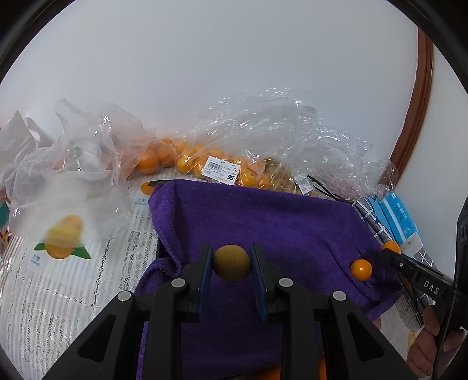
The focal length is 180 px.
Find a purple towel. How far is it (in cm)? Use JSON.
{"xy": [278, 222], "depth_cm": 25.8}
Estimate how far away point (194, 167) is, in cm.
29.4
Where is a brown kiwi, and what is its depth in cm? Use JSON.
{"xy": [232, 262], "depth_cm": 10.8}
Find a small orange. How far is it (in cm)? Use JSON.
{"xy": [361, 269], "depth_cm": 18.7}
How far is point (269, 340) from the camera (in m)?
0.127
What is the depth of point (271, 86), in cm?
30.9
